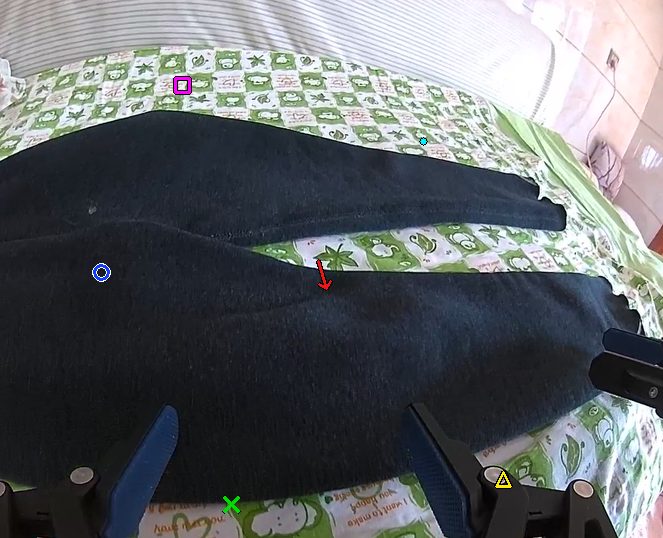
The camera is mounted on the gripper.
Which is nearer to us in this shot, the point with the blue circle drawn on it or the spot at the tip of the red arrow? point with the blue circle drawn on it
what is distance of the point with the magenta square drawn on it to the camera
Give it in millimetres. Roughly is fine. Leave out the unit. 380
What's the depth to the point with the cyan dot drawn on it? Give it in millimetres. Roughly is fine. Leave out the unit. 420
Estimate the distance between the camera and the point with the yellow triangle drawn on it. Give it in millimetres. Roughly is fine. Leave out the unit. 67
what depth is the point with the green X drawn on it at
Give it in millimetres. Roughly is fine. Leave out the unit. 110
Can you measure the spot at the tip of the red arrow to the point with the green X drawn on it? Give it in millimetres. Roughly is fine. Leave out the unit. 131
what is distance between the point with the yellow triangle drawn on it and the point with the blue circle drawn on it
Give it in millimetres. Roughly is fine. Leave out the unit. 197
